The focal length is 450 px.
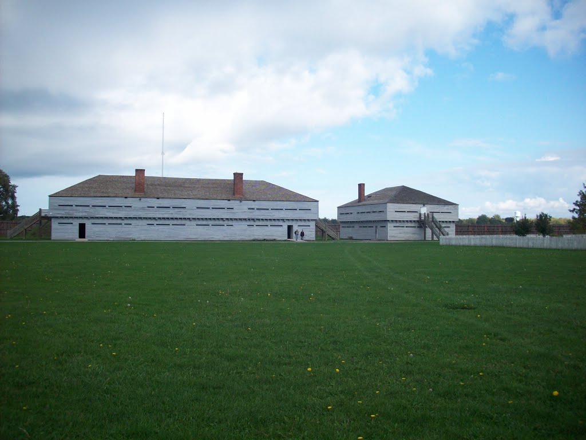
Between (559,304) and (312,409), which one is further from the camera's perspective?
(559,304)

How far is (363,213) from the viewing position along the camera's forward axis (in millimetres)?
69562

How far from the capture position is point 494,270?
19.1 metres

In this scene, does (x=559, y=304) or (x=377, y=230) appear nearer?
(x=559, y=304)

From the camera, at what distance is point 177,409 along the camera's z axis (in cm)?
523

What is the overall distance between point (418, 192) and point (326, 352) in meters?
63.9

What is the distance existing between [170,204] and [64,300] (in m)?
47.1

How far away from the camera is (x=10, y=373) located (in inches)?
243

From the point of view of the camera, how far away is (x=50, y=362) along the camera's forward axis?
262 inches

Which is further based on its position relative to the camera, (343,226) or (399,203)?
(343,226)

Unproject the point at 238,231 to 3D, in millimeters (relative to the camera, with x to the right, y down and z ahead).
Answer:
(-7212, 1473, 59719)

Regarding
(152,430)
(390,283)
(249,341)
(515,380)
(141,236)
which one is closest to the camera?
(152,430)

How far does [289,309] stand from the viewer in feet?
35.3

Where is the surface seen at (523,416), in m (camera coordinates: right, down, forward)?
(2.59, 2.20, 5.07)

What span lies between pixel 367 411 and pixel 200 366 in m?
2.66

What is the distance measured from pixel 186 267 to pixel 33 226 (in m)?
45.5

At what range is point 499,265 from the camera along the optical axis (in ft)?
70.3

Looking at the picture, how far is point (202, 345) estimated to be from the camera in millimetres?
7734

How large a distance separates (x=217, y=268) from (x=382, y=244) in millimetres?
30531

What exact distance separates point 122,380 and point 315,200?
5694 centimetres

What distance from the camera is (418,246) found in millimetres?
43250

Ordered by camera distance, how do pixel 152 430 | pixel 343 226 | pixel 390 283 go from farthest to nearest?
pixel 343 226 → pixel 390 283 → pixel 152 430

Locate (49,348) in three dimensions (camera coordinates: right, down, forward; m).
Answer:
(-3.94, 2.08, 7.32)
